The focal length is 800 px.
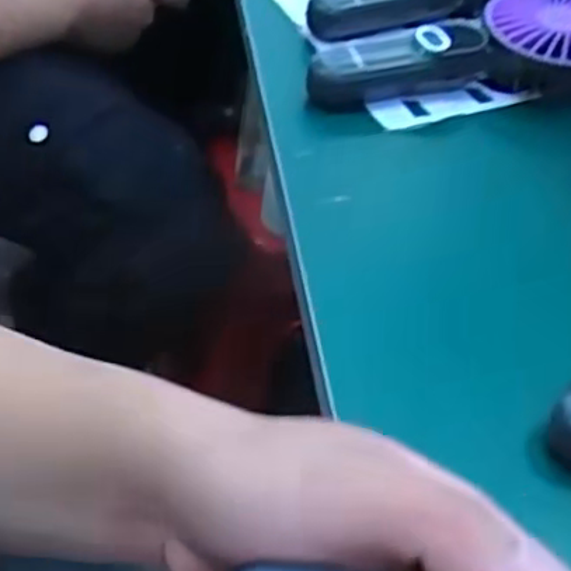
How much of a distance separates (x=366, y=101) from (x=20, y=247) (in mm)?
406

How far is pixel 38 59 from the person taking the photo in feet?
2.37

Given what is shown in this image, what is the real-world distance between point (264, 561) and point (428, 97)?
371 millimetres

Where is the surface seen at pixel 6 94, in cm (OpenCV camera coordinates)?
(-24.0, -16.3, 69.3)

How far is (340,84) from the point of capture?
0.49 metres

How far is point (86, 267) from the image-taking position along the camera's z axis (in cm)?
77.2

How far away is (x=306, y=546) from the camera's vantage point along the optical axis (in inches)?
7.46

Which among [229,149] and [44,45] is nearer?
[44,45]

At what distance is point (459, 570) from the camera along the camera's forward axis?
0.18 metres

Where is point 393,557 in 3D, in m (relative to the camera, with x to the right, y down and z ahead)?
(0.025, 0.063, 0.182)

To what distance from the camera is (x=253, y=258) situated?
2.544ft

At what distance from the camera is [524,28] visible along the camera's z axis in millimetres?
518

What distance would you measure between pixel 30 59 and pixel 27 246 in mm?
166

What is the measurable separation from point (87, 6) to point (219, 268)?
0.26m

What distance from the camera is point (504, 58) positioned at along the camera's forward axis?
0.50 meters

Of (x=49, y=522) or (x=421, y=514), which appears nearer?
(x=421, y=514)

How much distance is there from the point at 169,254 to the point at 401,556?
0.60 m

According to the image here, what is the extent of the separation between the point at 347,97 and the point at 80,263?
371 mm

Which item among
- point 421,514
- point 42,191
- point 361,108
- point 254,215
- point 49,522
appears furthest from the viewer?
point 254,215

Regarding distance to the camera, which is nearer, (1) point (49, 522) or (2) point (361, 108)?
(1) point (49, 522)

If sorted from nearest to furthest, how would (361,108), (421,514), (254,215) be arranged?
(421,514), (361,108), (254,215)

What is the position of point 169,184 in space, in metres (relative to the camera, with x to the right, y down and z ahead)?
(-0.105, -0.089, 0.725)

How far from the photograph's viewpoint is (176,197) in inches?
28.24
